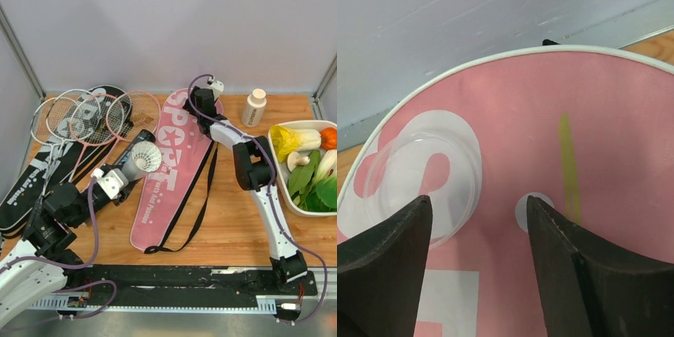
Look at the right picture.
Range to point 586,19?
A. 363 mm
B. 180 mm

B. 180 mm

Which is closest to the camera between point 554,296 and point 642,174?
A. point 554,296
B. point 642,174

A. point 554,296

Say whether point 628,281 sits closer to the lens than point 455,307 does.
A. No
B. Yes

B. Yes

